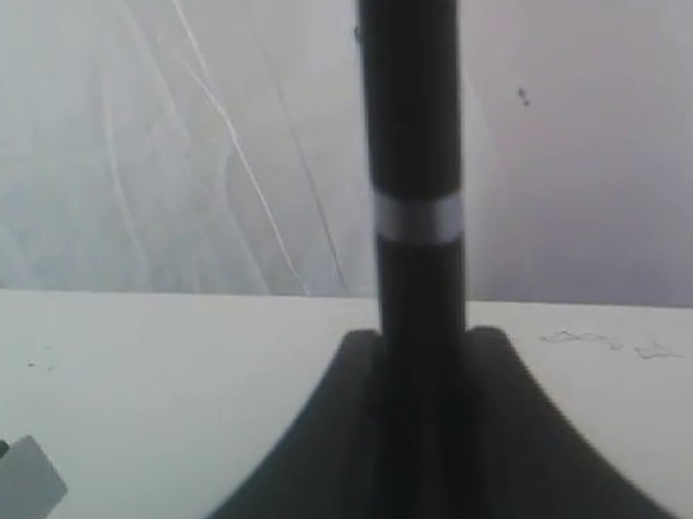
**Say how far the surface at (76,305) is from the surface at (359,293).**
About 8.6 inches

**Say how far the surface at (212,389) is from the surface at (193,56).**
About 10.3 inches

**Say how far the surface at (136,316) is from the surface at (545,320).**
About 11.7 inches

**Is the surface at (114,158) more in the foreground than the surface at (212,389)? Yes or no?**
No

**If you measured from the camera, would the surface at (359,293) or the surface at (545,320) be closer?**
The surface at (545,320)

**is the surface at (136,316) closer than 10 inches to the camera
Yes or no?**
No

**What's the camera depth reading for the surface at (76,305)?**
About 25.9 inches

